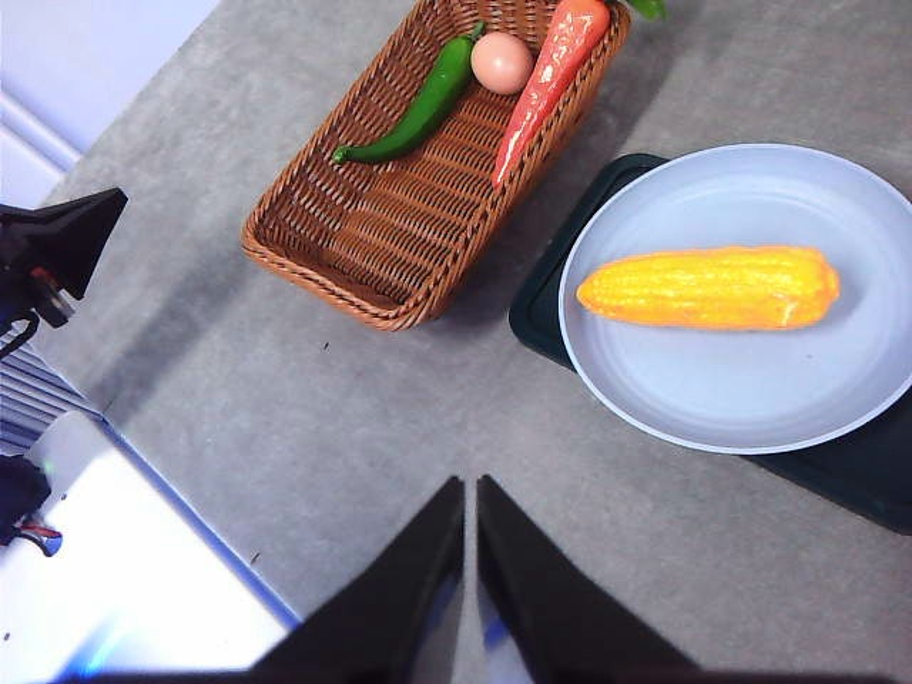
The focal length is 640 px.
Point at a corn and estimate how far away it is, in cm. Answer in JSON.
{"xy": [708, 287], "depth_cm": 34.5}
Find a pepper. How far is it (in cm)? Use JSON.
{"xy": [421, 109], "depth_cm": 51.7}
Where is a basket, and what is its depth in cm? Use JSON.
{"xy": [355, 235], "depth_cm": 51.9}
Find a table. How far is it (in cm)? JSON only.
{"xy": [287, 415], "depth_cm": 47.3}
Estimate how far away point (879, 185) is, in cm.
35.5
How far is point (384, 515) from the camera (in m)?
0.408
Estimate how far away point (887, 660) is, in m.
0.287
